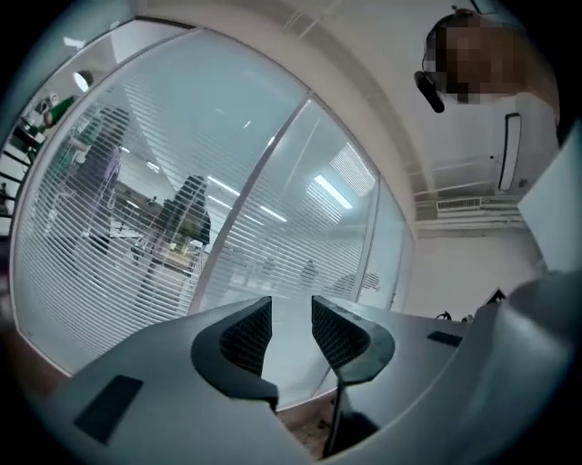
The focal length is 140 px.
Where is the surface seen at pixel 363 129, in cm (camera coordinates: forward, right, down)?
(100.5, 67.6, -94.5)

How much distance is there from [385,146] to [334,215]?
1352 millimetres

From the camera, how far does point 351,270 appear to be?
0.870 m

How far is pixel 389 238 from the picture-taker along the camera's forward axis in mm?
1216

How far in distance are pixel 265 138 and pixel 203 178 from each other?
0.316 metres

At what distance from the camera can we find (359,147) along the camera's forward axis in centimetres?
95.4

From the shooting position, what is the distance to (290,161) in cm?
60.2

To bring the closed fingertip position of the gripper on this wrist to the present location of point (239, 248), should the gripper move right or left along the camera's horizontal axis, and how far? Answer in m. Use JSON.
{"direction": "left", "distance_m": 0.190}

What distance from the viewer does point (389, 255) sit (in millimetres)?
1227

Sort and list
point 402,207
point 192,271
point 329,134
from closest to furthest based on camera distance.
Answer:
point 192,271, point 329,134, point 402,207

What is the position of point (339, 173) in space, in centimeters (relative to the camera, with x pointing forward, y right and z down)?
(80.7, 31.6, -36.8)

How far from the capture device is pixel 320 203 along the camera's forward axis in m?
0.714

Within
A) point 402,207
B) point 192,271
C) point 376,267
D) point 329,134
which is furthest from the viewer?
point 402,207

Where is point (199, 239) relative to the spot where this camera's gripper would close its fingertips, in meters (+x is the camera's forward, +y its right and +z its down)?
(0.293, -0.303, -0.028)

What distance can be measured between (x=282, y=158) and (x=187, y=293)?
0.650 metres

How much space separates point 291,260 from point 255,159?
0.457 metres

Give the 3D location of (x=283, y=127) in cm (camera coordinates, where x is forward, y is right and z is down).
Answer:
(56.1, -3.2, -49.6)

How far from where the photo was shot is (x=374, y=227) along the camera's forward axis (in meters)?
1.025

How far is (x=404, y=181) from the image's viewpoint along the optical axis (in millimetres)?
1629

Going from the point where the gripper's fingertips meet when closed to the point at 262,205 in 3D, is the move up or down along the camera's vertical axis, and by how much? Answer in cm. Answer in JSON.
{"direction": "up", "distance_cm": 15.6}

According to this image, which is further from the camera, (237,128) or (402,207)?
(402,207)

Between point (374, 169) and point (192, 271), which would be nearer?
point (192, 271)

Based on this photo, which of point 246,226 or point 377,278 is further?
point 377,278

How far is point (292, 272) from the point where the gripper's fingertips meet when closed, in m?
0.527

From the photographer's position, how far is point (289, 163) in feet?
1.964

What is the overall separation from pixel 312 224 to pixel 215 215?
0.443 m

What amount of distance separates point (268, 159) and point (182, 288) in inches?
22.85
